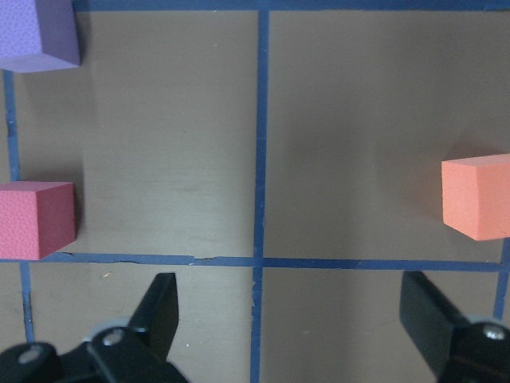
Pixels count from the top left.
Looking at the image, is the orange block at (x=476, y=181) situated on the gripper's left or right? Right
what depth is the orange block at (x=476, y=181) at 29.2 cm
In this picture, the pinkish-red block at (x=36, y=209) is left of the gripper or right? Left
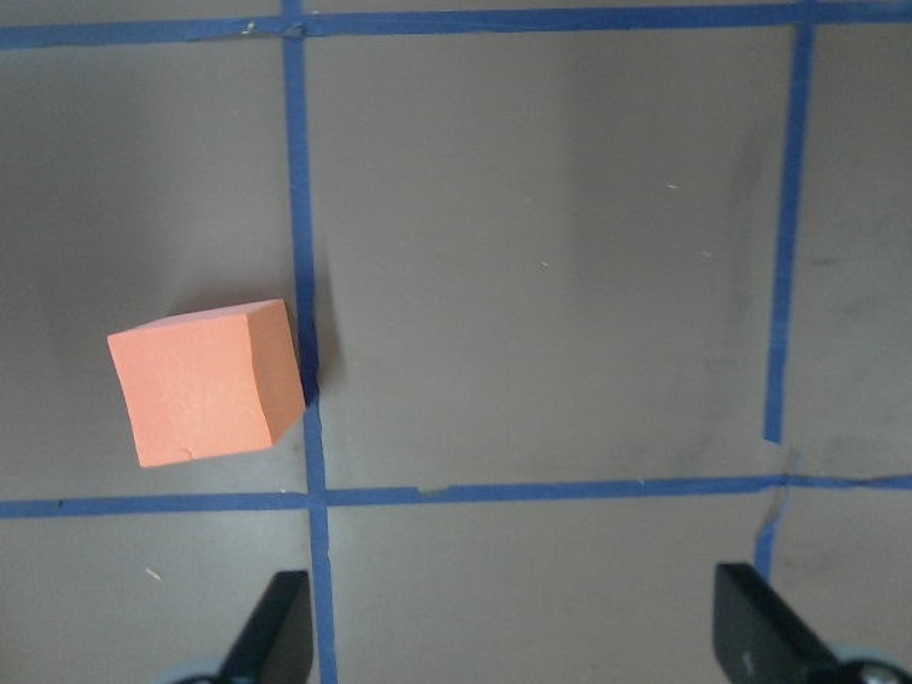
Looking at the image, is the orange block at (x=210, y=381) situated on the gripper's left or right? Left
what depth is the orange block at (x=210, y=381) at 28.4 cm
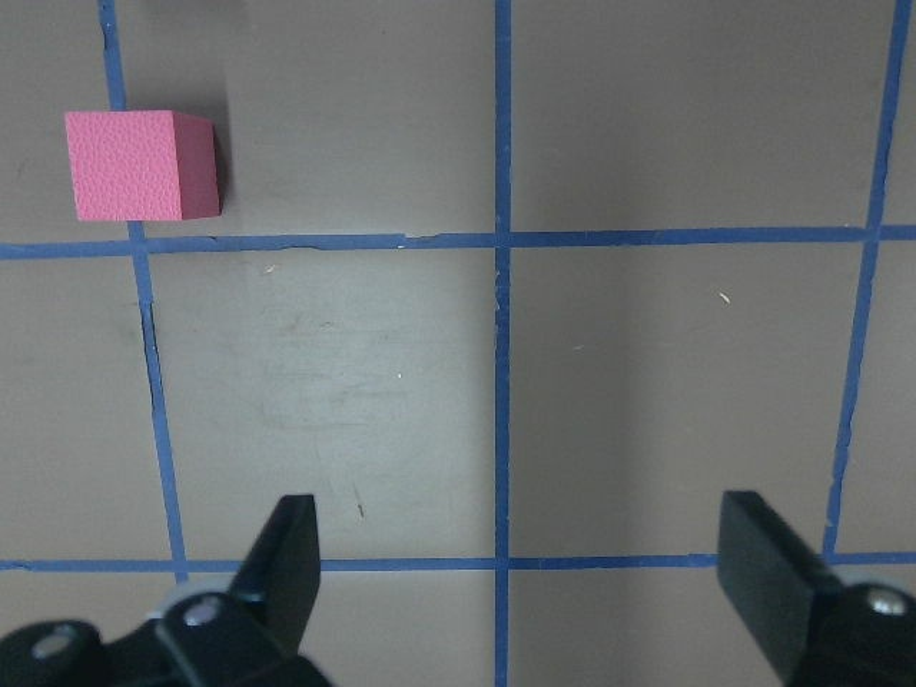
Looking at the image, is the pinkish-red block at (x=140, y=165) situated on the gripper's left or right? Left
what depth is the pinkish-red block at (x=140, y=165) at 36.8 cm
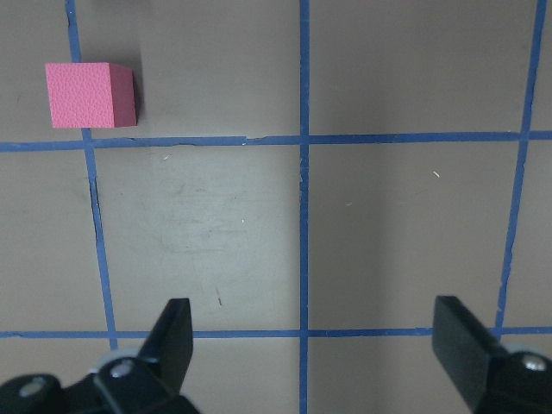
Looking at the image, is the pinkish-red block at (x=90, y=95) situated on the gripper's left or right? Left
what depth is the pinkish-red block at (x=90, y=95) at 37.5 cm
